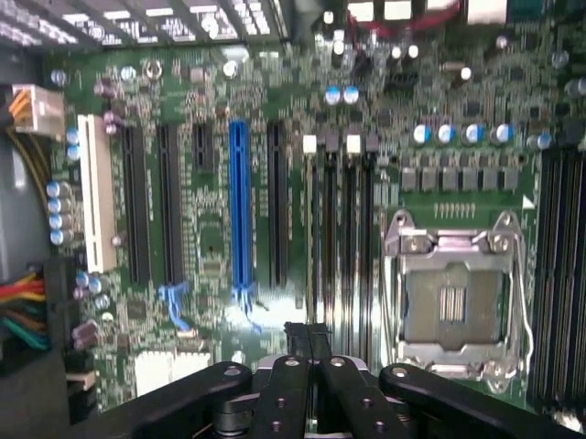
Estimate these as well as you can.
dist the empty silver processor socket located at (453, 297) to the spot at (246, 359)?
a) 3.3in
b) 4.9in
b
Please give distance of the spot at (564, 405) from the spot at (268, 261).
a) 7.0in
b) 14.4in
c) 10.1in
a
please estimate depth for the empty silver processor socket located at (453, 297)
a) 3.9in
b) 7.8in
b
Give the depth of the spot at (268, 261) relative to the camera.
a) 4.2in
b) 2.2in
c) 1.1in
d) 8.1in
d
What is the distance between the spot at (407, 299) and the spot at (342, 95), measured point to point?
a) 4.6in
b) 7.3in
a
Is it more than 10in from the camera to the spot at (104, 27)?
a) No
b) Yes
a
